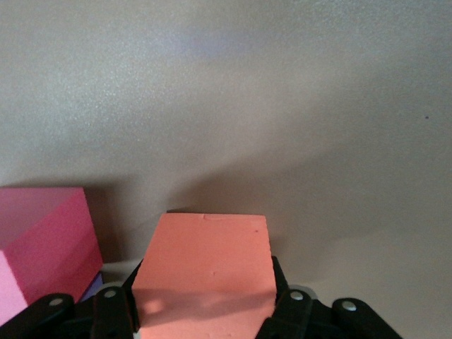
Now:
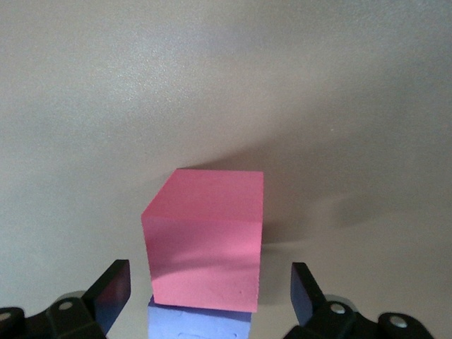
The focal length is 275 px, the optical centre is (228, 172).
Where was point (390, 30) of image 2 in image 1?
[163, 29]
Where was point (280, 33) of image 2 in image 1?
[52, 36]
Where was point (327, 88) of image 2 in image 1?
[119, 94]
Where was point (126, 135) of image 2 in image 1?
out of view
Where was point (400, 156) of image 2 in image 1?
[216, 164]
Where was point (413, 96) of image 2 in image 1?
[209, 99]
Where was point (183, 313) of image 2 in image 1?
out of view
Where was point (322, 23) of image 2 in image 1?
[92, 24]
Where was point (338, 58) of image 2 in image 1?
[120, 62]
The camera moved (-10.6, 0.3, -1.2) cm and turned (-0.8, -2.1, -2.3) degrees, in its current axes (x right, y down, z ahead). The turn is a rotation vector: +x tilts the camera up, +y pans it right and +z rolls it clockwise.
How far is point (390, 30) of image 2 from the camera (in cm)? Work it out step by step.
Match in image 1: (163, 29)
Lens distortion: small
With the camera's turn undone = (163, 29) rotated by (0.8, 2.1, 2.3) degrees = (179, 23)
Shift in x = 179 - 390 = -211 px
Pixels from centre = 179 - 228 = -49 px
Depth = (focal length * move right - pixels from centre * move ahead) / shift = (275 * (-10.6) - (-49) * (-1.2)) / (-211) = (-2915 - 58.8) / (-211) = -2973.8 / (-211) = 14.1 cm
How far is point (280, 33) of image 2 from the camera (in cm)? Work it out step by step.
Match in image 1: (52, 36)
Lens distortion: small
With the camera's turn undone = (52, 36) rotated by (0.8, 2.1, 2.3) degrees = (70, 28)
Shift in x = 70 - 280 = -210 px
Pixels from centre = 70 - 228 = -158 px
Depth = (focal length * move right - pixels from centre * move ahead) / shift = (275 * (-10.6) - (-158) * (-1.2)) / (-210) = (-2915 - 189.6) / (-210) = -3104.6 / (-210) = 14.8 cm
